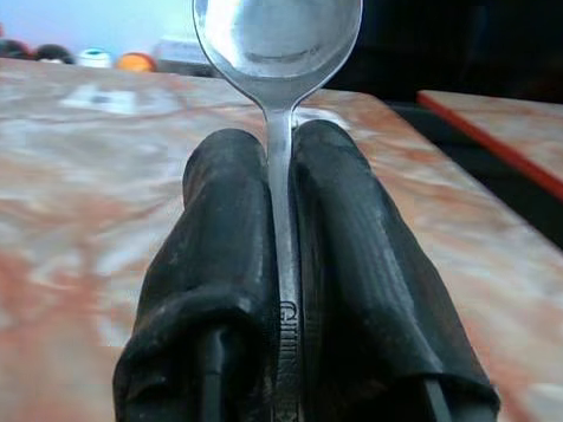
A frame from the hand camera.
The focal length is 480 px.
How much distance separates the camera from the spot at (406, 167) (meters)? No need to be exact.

0.55 m.

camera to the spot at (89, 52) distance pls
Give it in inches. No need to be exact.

45 in.

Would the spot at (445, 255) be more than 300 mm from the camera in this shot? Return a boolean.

True

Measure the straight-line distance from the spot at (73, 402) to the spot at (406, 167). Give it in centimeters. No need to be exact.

44 cm.

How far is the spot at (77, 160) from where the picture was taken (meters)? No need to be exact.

0.44 m.

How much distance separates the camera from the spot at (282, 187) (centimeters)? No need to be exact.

9 cm.

